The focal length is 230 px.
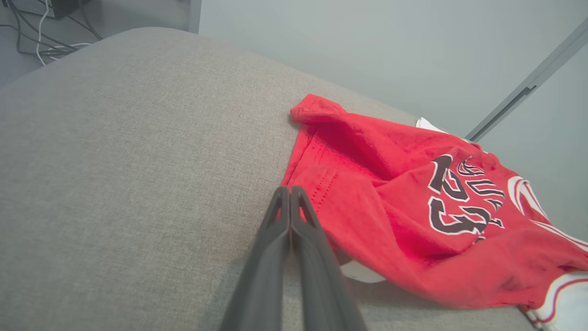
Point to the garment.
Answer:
(414, 217)

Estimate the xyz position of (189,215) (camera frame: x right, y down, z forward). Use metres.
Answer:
(-0.068, 0.033, 0.147)

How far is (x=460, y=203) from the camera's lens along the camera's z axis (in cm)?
22.8

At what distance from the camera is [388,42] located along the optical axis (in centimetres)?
62.3

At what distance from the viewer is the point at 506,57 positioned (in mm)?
611

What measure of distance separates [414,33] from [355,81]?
0.187m

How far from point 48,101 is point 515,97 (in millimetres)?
1011

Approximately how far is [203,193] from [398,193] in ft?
0.522

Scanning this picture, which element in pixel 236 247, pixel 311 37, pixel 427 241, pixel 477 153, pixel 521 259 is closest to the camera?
pixel 236 247

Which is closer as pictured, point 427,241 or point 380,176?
point 427,241

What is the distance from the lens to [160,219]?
0.139 metres

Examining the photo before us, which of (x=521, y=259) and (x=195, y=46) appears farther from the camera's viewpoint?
(x=195, y=46)

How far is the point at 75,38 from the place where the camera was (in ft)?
2.925

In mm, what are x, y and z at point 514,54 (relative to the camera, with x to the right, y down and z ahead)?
(603, -304, 604)

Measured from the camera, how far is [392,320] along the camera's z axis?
14.8 centimetres

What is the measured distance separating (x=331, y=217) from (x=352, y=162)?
110mm

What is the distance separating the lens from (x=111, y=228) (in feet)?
0.419

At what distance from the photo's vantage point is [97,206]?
5.23 inches
